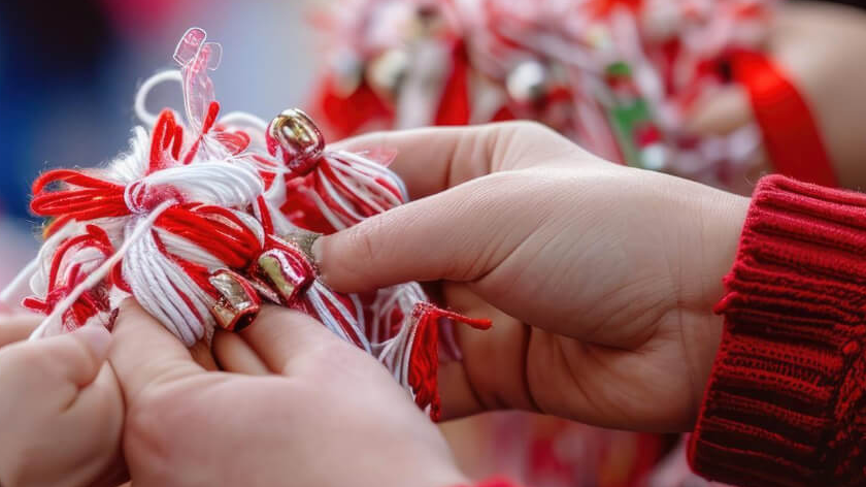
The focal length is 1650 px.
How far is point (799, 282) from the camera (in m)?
0.478
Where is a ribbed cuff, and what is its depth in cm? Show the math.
Location: (786, 335)
Edge pixels: (745, 484), (826, 190)
Size in the image = √((826 - 745)² + (484 - 190)²) = 305 px
Real size ≈ 8.9 cm
Distance from the camera = focal length · real size / size in the image = 1650 · 8.9 / 305 = 48.1 cm
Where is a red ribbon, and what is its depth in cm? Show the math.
Location: (783, 119)
Edge pixels: (741, 50), (828, 187)
Size in the image = √((828 - 741)² + (187 - 50)²) = 162 px
Real size ≈ 6.1 cm
Distance from the camera = focal length · real size / size in the image = 1650 · 6.1 / 162 = 62.1 cm
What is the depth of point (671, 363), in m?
0.518
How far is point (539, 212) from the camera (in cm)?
49.8
